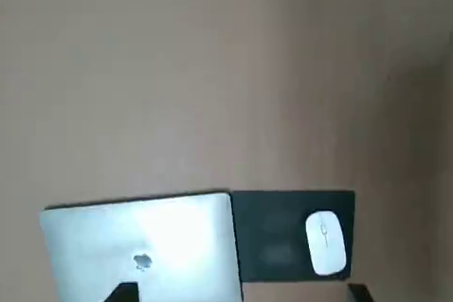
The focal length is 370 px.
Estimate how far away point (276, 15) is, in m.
0.55
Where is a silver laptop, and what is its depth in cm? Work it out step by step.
Pixel: (172, 245)
Edge pixels: (52, 268), (236, 250)
Size in pixels = sqrt((236 - 52)^2 + (268 - 250)^2) = 185 px
Actual size: about 30.3 cm
Distance from the camera = focal length * actual size / size in pixels = 370 * 30.3 / 185 = 60.6 cm
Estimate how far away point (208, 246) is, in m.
0.60
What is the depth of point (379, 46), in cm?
56.6
